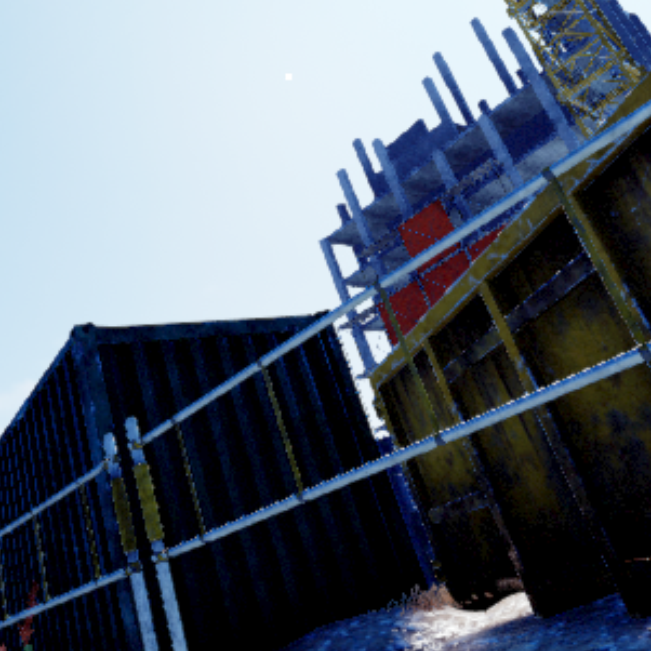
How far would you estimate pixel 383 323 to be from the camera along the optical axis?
54355mm

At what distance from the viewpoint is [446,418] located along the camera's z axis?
14.5ft

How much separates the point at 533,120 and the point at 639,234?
49.8 m

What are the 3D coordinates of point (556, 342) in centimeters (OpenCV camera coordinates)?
(102, 6, 328)

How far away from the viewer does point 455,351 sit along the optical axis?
4137 millimetres

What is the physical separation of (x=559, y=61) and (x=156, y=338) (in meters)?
31.3

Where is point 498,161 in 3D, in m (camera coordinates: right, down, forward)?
(10.93, -10.85, 45.91)

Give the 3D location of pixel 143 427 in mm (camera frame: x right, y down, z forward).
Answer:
(-1363, 735, 5038)

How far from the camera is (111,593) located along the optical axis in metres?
4.68

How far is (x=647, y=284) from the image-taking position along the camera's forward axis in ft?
8.92

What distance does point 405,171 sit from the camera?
55.9 m

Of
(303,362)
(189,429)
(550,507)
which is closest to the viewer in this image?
(550,507)

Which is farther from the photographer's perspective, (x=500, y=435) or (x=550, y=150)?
(x=550, y=150)

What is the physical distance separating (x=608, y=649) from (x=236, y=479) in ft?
10.1

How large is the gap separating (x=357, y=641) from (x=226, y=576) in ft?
3.51

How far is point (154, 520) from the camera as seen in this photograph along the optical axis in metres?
3.07

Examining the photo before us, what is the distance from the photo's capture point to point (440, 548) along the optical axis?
4806mm

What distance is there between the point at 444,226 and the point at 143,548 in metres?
43.4

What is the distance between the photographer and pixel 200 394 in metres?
5.42

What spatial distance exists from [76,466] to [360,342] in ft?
160

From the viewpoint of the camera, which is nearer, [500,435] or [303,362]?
[500,435]

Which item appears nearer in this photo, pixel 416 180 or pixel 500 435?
pixel 500 435

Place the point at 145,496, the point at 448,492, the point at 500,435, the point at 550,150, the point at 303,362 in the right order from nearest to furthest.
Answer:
the point at 145,496 → the point at 500,435 → the point at 448,492 → the point at 303,362 → the point at 550,150
